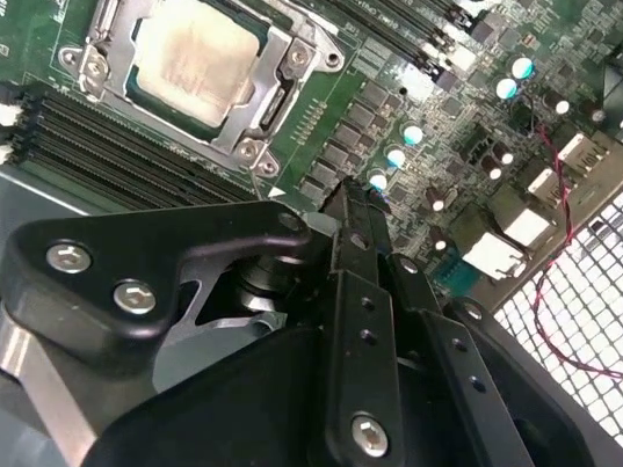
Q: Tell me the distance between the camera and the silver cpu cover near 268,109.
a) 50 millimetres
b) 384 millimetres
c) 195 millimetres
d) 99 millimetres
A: c
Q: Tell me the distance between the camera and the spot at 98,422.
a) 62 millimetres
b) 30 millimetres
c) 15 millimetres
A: a
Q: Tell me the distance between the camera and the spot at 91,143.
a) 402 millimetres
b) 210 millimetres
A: b
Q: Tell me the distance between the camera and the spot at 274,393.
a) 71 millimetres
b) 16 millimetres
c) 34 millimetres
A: a
